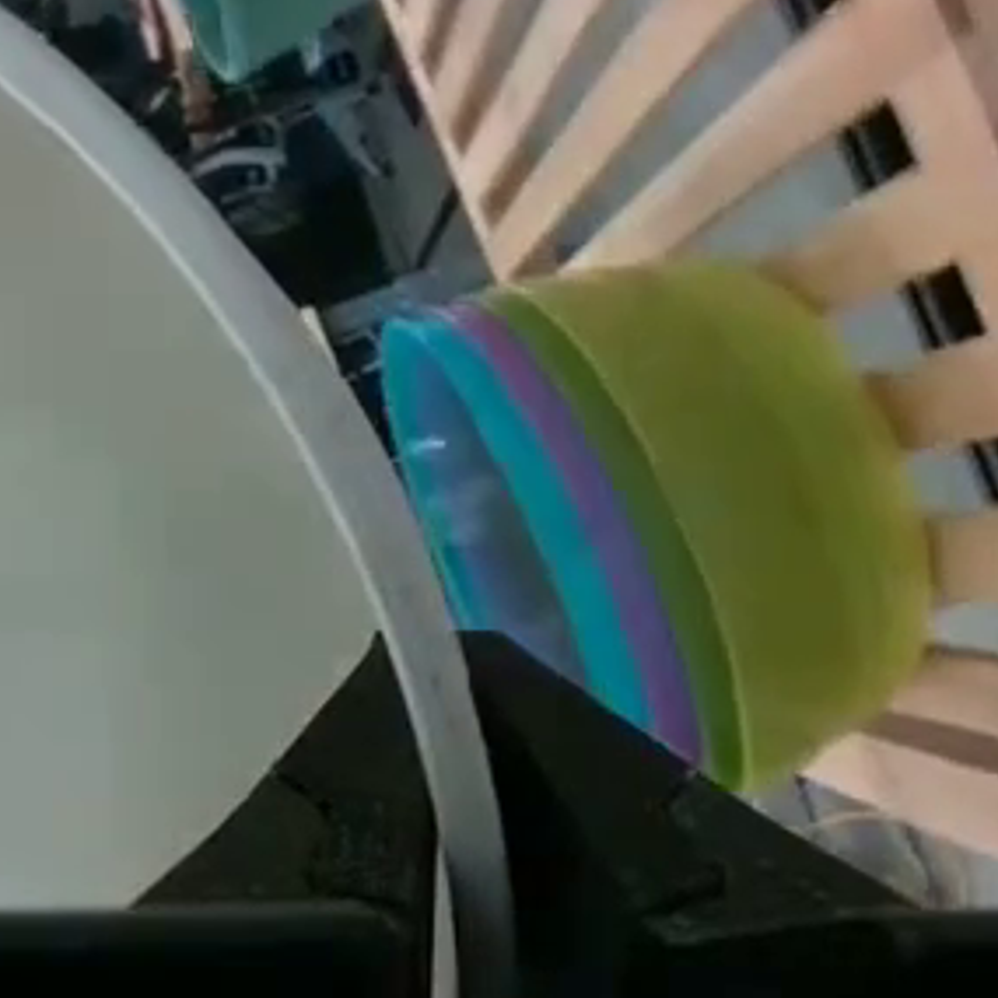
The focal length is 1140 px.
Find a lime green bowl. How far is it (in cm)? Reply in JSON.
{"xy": [726, 376], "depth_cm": 19.3}
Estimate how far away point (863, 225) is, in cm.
19.7
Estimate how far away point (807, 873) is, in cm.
6.2
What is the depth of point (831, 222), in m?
0.21
